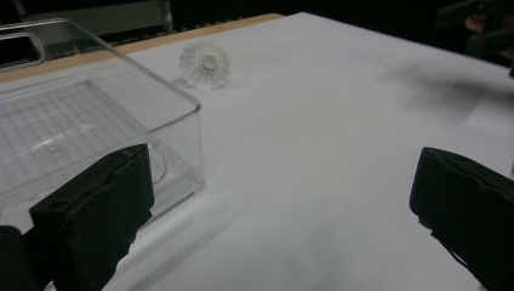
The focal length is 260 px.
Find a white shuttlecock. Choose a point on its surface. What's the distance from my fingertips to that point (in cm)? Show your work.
Where the fingertips would meet: at (279, 163), depth ~ 11.4 cm
White shuttlecock: at (204, 57), depth ~ 33.7 cm
Ahead = object depth - fingertip depth = 33.7 - 11.4 = 22.3 cm
Right of the fingertips ~ -7.7 cm
Down from the fingertips ~ -12.0 cm
Total distance = sqrt(ahead**2 + right**2 + down**2) = sqrt(22.3**2 + (-7.7)**2 + (-12.0)**2) = 26.5 cm
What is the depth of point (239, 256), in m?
0.18
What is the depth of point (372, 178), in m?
0.24
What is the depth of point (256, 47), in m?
0.48
